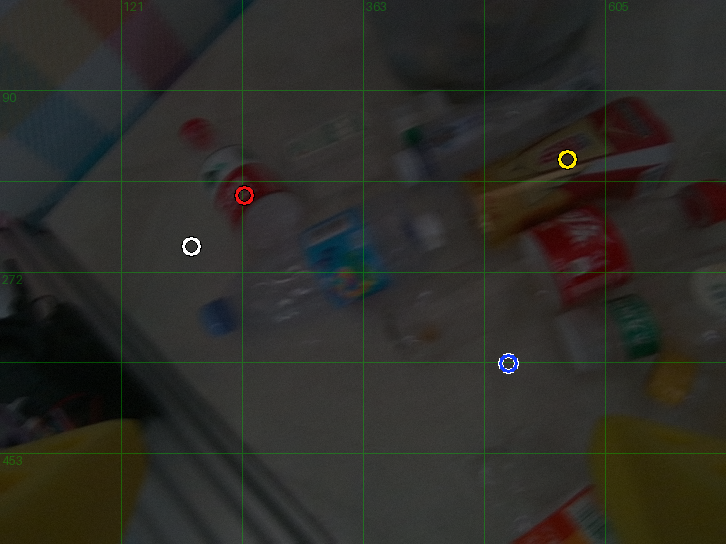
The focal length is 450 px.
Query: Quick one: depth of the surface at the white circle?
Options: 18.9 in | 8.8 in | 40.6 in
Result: 18.9 in
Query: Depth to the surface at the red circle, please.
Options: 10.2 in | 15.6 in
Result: 15.6 in
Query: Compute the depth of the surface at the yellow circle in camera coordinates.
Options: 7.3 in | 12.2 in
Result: 12.2 in
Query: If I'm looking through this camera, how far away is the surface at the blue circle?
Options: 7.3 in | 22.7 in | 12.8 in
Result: 12.8 in
